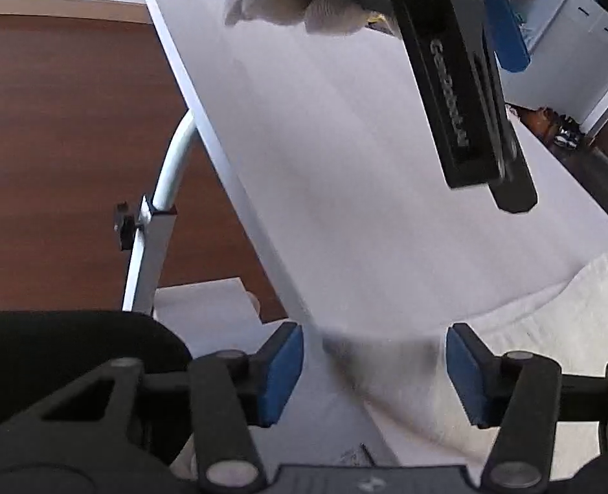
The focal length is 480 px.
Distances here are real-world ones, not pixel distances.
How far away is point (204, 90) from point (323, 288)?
135 mm

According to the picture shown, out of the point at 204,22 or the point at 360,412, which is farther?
the point at 204,22

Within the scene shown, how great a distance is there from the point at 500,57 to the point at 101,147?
1166 millimetres

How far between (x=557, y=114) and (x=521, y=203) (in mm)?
3172

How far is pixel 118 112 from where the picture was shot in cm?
129.9

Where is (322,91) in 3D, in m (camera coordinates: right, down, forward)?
(0.010, -0.102, 0.304)

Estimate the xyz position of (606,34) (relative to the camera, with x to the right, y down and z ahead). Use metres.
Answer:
(1.797, -1.290, 2.273)

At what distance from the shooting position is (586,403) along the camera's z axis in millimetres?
80

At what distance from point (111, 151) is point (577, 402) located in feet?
4.168

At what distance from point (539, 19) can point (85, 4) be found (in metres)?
2.112

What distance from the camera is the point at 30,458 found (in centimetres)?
5.6

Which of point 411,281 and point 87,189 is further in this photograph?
point 87,189

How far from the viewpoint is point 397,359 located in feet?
0.563

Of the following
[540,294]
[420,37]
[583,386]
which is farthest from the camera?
[540,294]

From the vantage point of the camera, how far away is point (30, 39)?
136.9 centimetres

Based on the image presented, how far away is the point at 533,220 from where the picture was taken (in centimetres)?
30.4

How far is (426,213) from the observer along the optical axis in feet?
0.822

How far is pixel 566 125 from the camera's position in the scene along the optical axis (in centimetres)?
277.2

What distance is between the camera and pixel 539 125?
102.02 inches

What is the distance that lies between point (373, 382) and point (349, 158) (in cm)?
13.7

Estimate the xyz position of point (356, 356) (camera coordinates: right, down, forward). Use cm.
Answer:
(1.8, 3.8, 16.5)

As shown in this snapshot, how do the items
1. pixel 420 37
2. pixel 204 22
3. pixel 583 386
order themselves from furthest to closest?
pixel 204 22 > pixel 420 37 > pixel 583 386

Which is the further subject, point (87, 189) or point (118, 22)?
point (118, 22)
